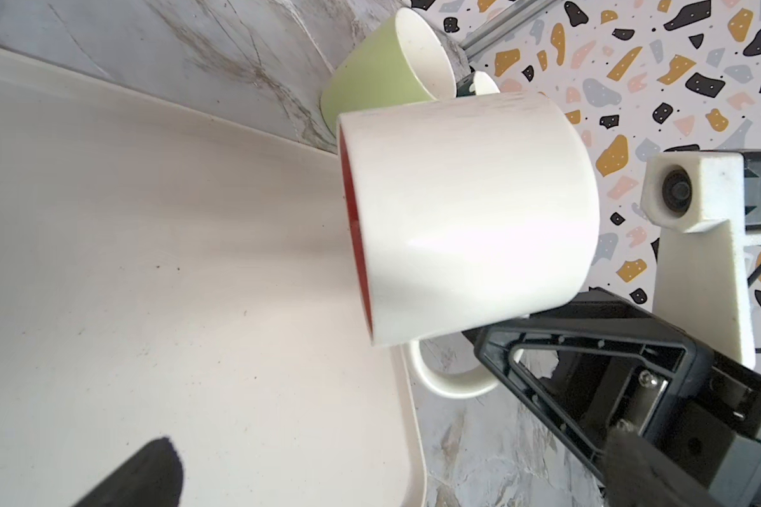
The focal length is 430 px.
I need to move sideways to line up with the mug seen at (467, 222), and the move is 2.2cm to the right.
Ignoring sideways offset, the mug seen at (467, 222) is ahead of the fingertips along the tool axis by 5.5cm.
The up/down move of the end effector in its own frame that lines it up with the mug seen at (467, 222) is 2.7cm up.
